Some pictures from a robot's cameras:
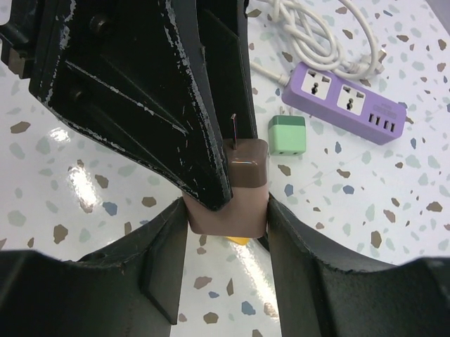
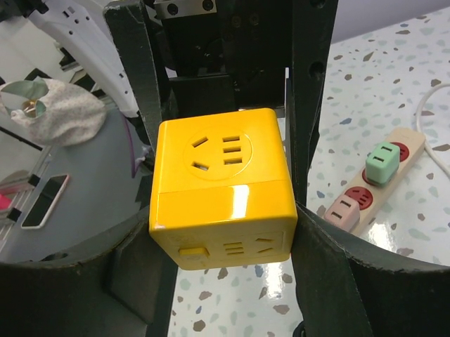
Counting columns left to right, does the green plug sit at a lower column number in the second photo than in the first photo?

no

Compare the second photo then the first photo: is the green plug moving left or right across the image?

left

